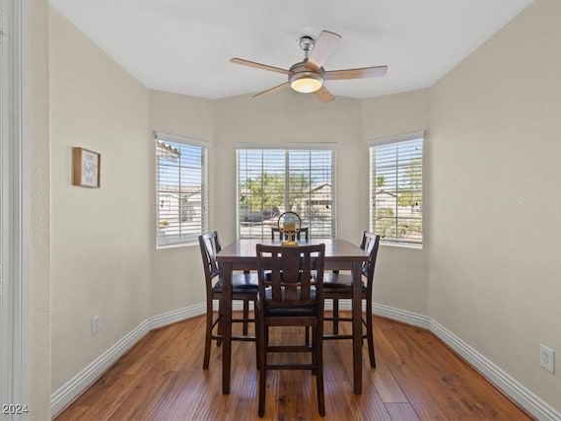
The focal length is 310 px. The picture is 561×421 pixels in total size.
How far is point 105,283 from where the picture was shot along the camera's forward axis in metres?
2.55

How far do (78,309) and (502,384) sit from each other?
9.81 ft

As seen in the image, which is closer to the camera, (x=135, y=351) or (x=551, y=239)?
(x=551, y=239)

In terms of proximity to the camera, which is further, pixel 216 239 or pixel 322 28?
pixel 216 239

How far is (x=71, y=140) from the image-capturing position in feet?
7.09

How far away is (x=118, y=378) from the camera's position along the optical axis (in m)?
2.36

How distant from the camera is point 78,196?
2.23m

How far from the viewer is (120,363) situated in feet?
8.51

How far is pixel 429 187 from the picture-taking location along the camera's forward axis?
3223 mm

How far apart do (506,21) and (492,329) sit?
218 centimetres

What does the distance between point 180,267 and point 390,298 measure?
2.39 metres

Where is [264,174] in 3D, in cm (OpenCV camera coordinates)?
(-19, -44, 382)

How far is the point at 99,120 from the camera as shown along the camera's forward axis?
2.47 m

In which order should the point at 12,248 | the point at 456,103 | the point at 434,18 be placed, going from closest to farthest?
1. the point at 12,248
2. the point at 434,18
3. the point at 456,103

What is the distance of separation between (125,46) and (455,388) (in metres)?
3.53

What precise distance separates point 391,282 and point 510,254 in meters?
1.51

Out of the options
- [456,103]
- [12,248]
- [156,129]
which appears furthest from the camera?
[156,129]

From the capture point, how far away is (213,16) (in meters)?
2.16

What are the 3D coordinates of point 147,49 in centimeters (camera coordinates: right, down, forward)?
(-108, -131, 257)

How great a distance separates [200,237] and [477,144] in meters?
2.32

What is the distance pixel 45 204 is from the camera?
1.19m

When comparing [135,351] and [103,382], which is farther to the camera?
[135,351]

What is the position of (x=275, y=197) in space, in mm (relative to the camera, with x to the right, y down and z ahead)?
(-58, -157, 3833)
